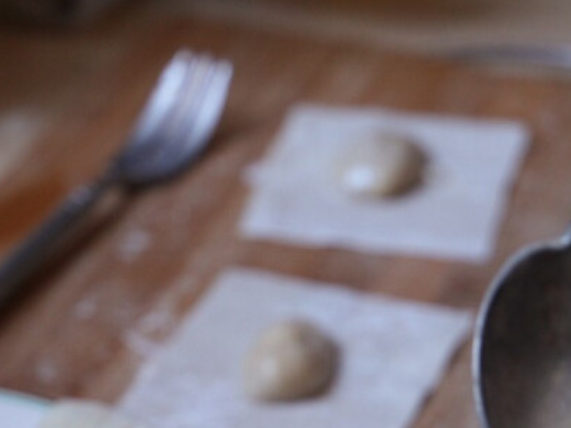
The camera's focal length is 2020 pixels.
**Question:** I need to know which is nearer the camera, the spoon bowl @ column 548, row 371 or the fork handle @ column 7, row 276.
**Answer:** The nearer one is the spoon bowl.

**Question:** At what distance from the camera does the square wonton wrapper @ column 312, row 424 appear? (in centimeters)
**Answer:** 56.3 cm or so.

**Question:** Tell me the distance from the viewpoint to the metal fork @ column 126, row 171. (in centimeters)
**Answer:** The metal fork @ column 126, row 171 sits about 64.4 cm away.

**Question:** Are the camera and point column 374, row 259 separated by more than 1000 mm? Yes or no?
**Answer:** No.

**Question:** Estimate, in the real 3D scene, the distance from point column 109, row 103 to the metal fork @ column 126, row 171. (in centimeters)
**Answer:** roughly 4.7 cm

